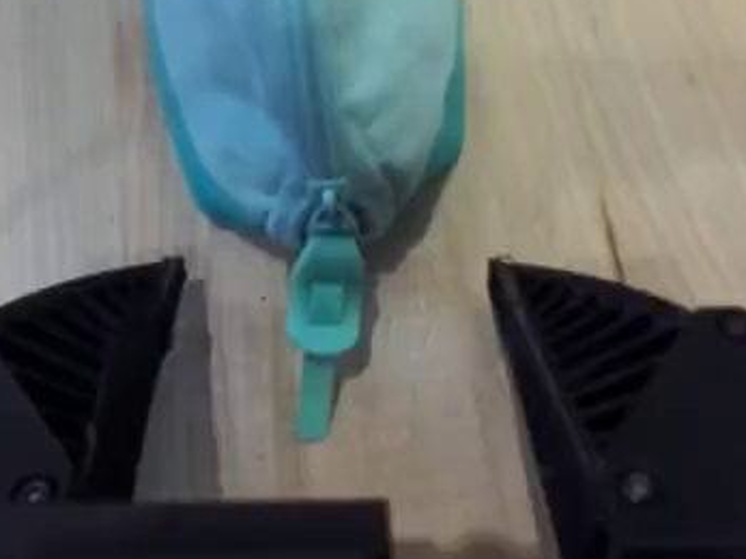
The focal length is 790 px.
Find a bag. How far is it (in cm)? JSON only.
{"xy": [304, 7], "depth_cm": 16.7}
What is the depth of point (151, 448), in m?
0.210
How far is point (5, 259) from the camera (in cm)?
23.1
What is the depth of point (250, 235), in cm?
22.6
